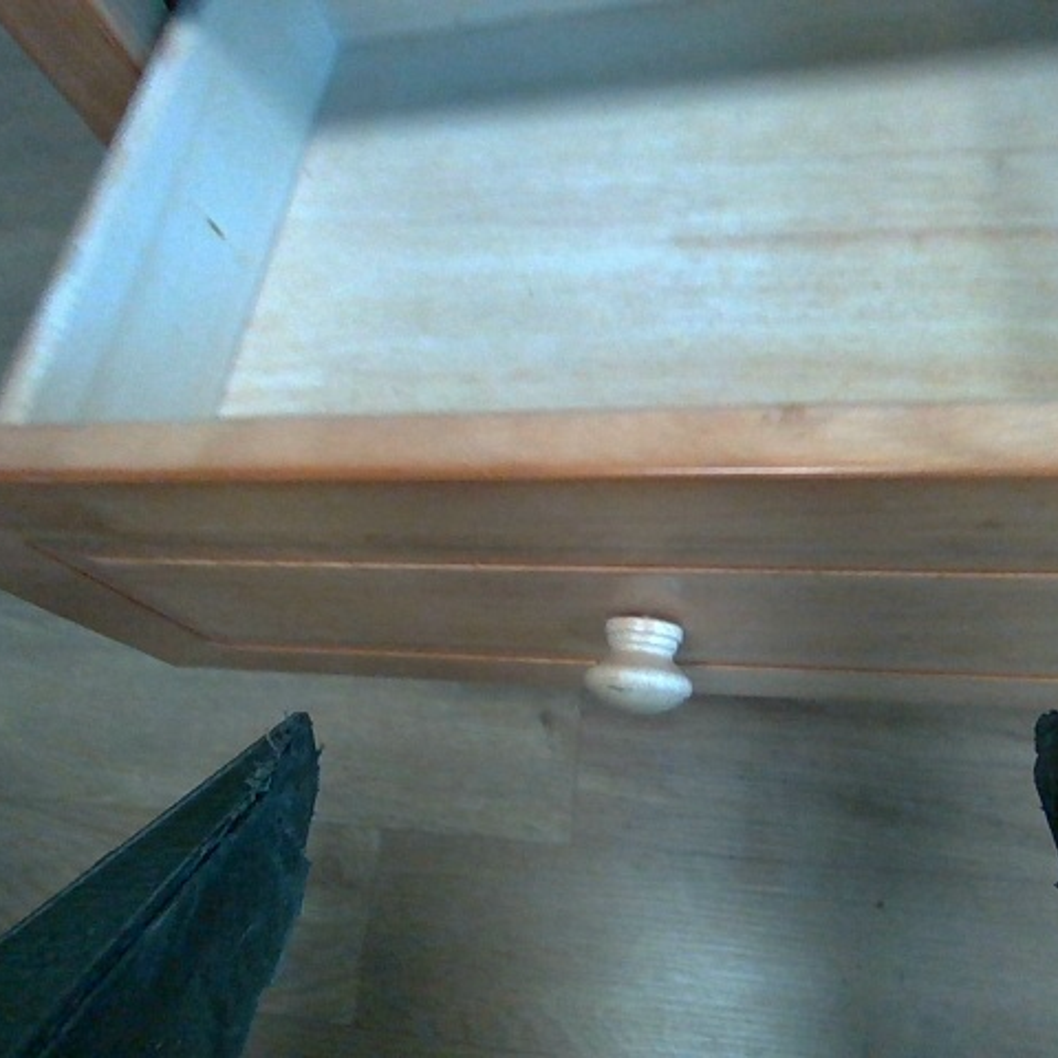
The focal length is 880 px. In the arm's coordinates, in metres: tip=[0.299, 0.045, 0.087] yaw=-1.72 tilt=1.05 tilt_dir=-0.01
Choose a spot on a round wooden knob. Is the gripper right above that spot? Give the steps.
Round wooden knob: at (638, 677)
Spot straight below the gripper: (783, 962)
Gap right in the image ≈ -0.016 m
Gap up in the image ≈ 0.038 m
Image right, in the arm's axes = (cos(yaw), sin(yaw)) = (cos(-1.72), sin(-1.72)) = (-0.149, -0.989)
Image up, in the arm's axes = (-sin(yaw), cos(yaw)) = (0.989, -0.149)
Move = gap right * image right + gap up * image up = -0.016 * (-0.149, -0.989) + 0.038 * (0.989, -0.149) = (0.040, 0.010) m
Target = tip + move = (0.299, 0.045) + (0.040, 0.010) = (0.339, 0.055) m
Distance to move = sqrt(0.040^2 + 0.010^2) = 0.041 m
Lined up (within 0.02 m)? 0.041 >= 0.02, so no
